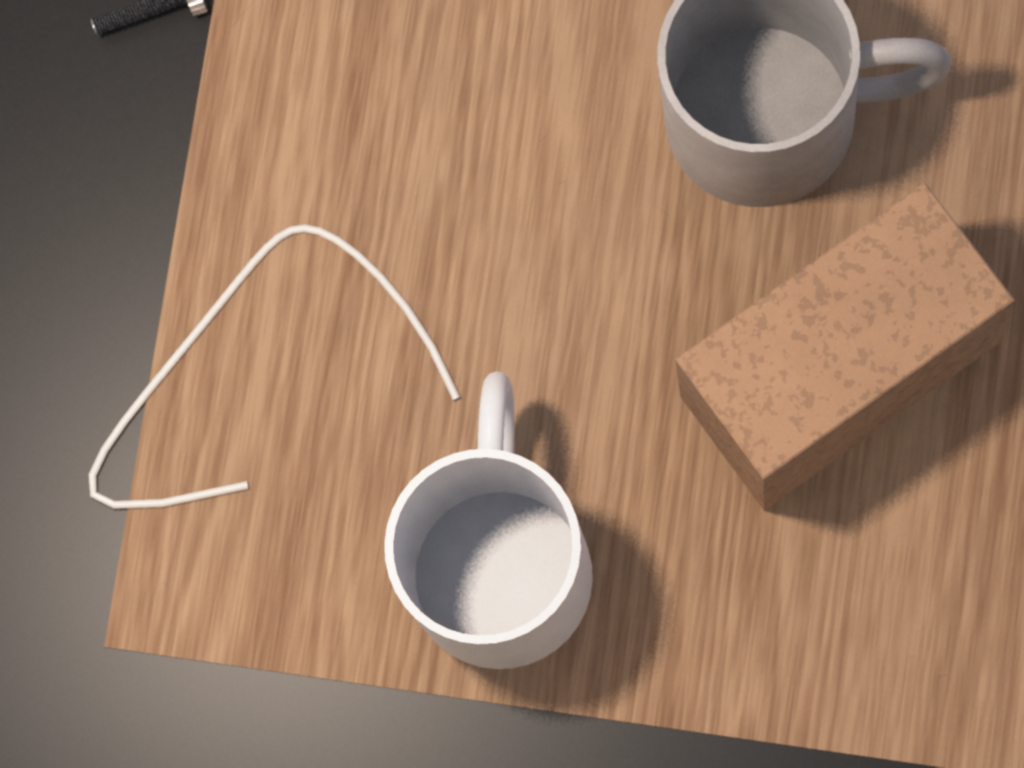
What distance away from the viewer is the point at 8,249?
1449mm

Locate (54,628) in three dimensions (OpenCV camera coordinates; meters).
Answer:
(-0.183, 0.098, 1.419)

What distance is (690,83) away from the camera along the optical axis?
4.712ft

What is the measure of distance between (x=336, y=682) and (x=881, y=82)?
32.2 cm

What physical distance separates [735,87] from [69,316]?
0.29 metres

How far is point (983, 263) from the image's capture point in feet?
4.38

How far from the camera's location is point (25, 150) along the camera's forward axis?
1456 mm

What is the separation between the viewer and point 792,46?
143.6 centimetres

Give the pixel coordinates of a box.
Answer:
[844, 346]

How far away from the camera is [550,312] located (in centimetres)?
142.7

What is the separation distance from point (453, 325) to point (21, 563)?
19.8 centimetres

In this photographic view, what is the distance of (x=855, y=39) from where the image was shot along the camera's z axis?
52.98 inches

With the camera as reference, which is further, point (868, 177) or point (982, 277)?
point (868, 177)

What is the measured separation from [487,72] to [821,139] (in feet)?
0.53

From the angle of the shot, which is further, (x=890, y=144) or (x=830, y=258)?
(x=890, y=144)

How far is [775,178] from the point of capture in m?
1.38

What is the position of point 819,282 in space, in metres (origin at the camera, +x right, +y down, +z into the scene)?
(0.116, -0.038, 1.339)
